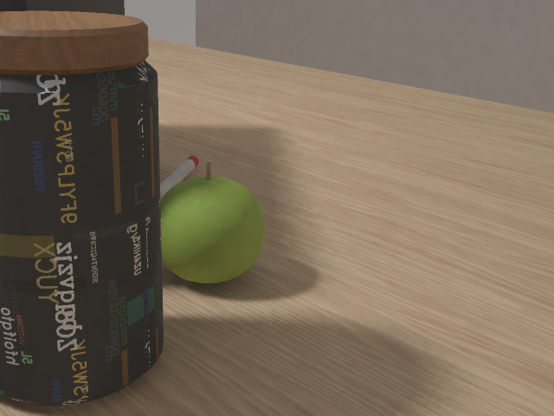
point x=61, y=160 → the pen near x=178, y=174 length: 30.6cm
the pen near x=178, y=174 z distance from camera: 55.6cm
point x=144, y=360 depth from viewpoint: 30.1cm
point x=34, y=247 depth estimate: 25.9cm
point x=102, y=192 depth (from camera): 26.1cm
line length point x=34, y=247 to point x=144, y=185: 4.7cm
